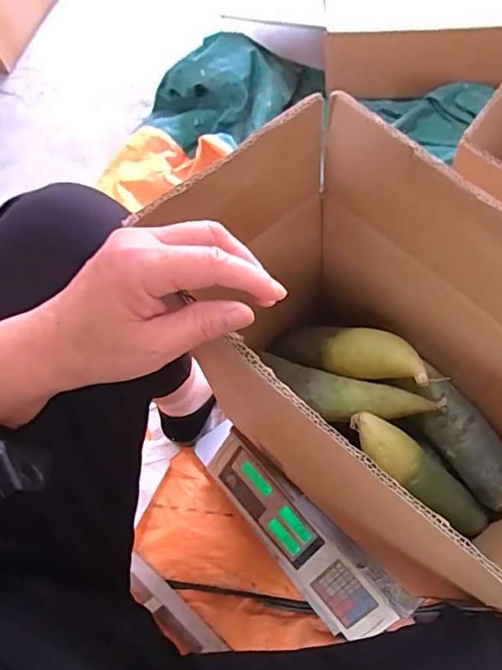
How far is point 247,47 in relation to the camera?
3.174ft

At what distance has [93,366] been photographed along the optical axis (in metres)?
0.274

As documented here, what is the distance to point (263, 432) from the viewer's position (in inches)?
24.36

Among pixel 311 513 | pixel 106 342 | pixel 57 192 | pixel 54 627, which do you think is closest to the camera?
pixel 106 342

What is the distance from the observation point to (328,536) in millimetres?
566

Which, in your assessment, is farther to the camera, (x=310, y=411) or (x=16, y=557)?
(x=16, y=557)

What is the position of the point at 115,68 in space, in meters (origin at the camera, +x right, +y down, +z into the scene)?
(-0.266, -0.533, 1.249)

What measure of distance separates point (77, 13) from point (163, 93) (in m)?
0.401

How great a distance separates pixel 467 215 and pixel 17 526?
41.5 centimetres

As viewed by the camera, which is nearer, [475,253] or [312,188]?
[475,253]

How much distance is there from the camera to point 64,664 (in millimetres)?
294

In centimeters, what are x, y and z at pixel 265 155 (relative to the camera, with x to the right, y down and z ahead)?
(1.6, -12.4, 39.9)

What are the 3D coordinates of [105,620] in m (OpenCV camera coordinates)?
(-0.107, 0.210, 0.338)

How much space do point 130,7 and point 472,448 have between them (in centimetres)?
132.2

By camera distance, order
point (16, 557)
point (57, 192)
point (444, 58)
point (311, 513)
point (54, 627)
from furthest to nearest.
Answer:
1. point (444, 58)
2. point (311, 513)
3. point (57, 192)
4. point (16, 557)
5. point (54, 627)

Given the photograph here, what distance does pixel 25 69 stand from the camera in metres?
1.242

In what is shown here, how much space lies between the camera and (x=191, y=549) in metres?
0.679

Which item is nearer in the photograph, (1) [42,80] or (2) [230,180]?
(2) [230,180]

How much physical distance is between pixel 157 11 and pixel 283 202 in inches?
43.00

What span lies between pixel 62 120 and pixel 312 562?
3.336 ft

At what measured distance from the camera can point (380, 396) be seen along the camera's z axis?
468 mm

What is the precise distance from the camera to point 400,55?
0.991 metres

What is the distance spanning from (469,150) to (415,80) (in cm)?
61.9
